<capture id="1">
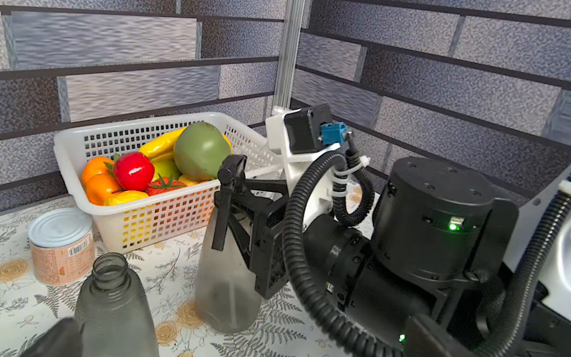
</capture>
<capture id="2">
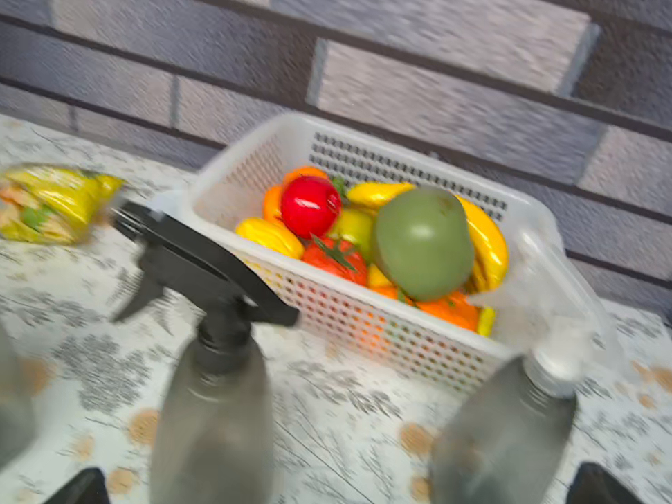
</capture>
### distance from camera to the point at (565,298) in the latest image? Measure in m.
0.264 m.

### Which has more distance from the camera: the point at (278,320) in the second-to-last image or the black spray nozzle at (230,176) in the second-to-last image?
The point at (278,320) in the second-to-last image.

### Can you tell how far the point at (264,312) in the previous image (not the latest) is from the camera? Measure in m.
0.444 m.

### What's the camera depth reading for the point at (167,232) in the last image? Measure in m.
0.208 m.

